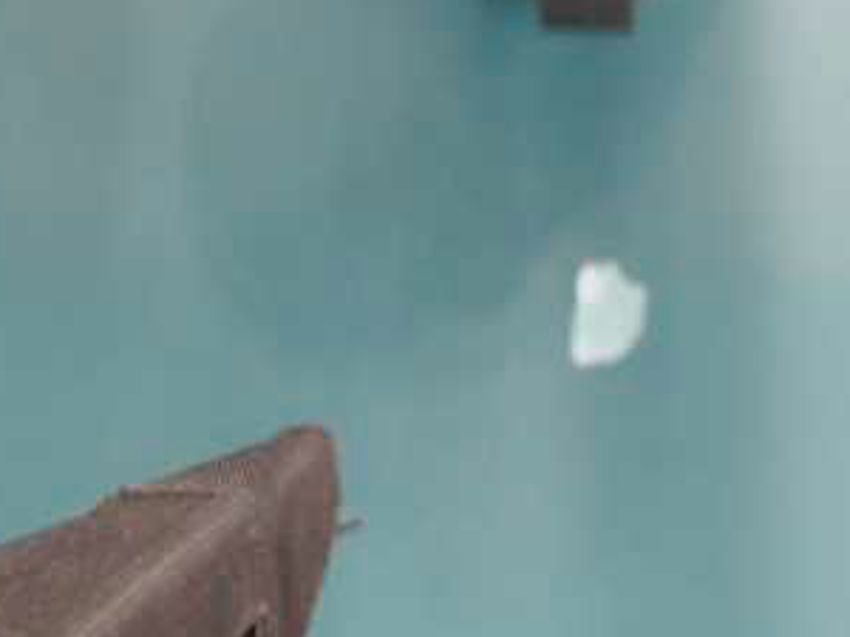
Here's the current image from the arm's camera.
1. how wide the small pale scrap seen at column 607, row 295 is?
1.2cm, roughly.
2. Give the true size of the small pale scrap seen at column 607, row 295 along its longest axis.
Probably 1.9cm.
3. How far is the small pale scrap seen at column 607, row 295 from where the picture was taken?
31.2cm.
